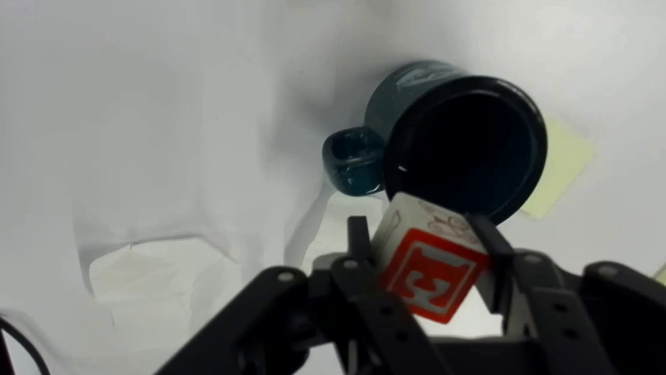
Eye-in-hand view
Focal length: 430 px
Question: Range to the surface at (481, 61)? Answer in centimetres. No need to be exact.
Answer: 33 cm

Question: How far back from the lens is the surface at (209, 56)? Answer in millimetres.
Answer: 305 mm

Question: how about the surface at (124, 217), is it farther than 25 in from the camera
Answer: Nope

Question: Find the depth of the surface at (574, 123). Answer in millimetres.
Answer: 359 mm

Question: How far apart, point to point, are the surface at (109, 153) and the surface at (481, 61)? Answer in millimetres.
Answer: 288 mm

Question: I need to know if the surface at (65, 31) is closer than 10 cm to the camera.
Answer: Nope

